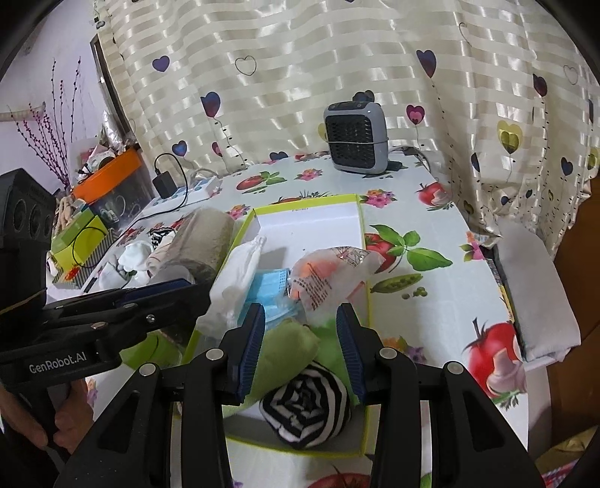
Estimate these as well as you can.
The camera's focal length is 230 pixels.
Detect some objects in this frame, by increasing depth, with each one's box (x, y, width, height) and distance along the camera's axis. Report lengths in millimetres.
1. black white striped cloth: [260, 361, 91, 88], 121 mm
2. green cloth: [223, 318, 96, 100], 139 mm
3. green cloth: [311, 318, 48, 87], 156 mm
4. clear plastic bag: [290, 247, 94, 79], 184 mm
5. blue face mask: [238, 269, 61, 61], 189 mm
6. white box with yellow-green rim: [184, 194, 185, 264], 315 mm
7. gray portable heater: [324, 101, 64, 73], 342 mm
8. white power strip: [137, 176, 85, 43], 499 mm
9. black power adapter: [152, 169, 25, 30], 520 mm
10. orange lidded plastic container: [72, 149, 80, 82], 570 mm

